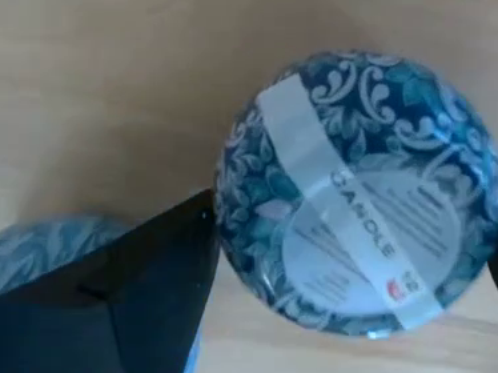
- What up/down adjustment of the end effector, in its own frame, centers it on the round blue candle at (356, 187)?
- Up 21 millimeters
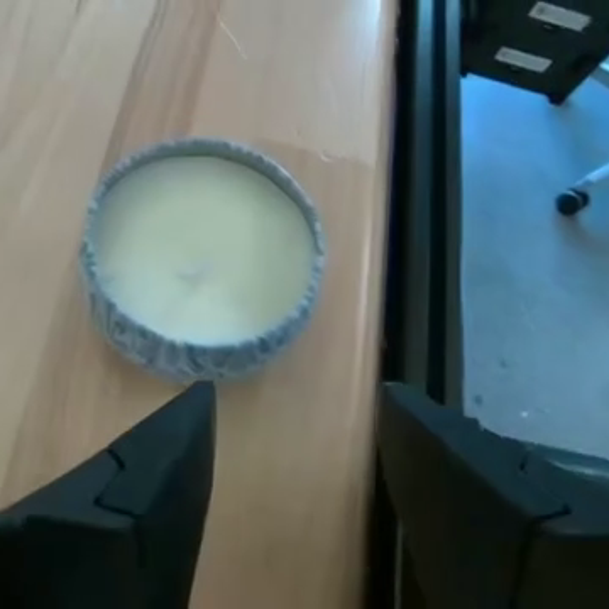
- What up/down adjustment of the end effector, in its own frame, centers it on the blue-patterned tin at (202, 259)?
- Up 20 millimeters
